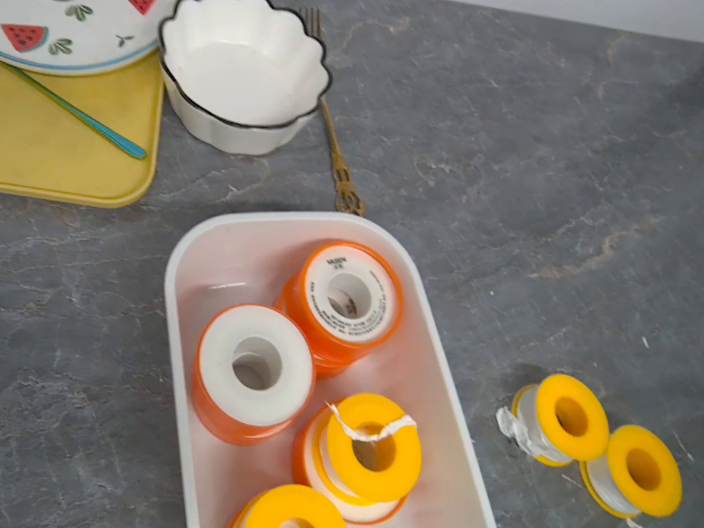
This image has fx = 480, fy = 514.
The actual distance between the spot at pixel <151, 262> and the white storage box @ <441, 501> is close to 9.4 inches.
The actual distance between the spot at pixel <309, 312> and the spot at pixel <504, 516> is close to 7.7 inches.
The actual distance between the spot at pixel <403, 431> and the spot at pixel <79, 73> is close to 13.4 inches.
